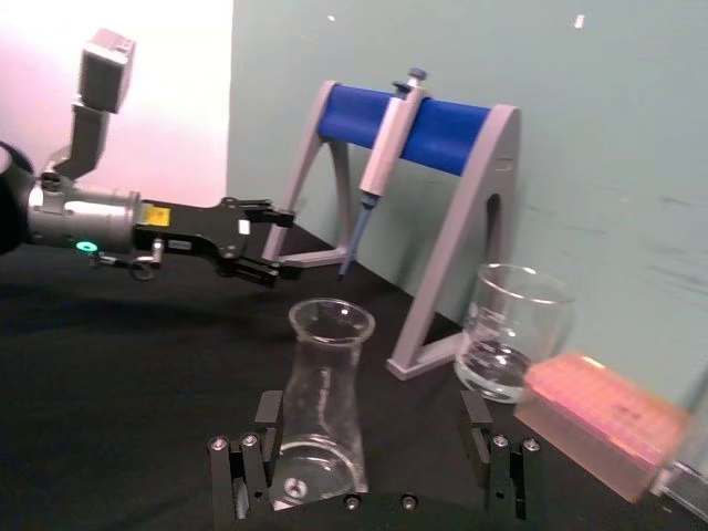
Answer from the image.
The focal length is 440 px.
point (x=131, y=427)-point (x=469, y=53) closer to camera: point (x=131, y=427)
more distant: point (x=395, y=226) or point (x=276, y=17): point (x=276, y=17)
camera-to-point (x=438, y=221) distance (centimetres): 58.7
closest to lens, point (x=295, y=118) or point (x=450, y=270): point (x=450, y=270)
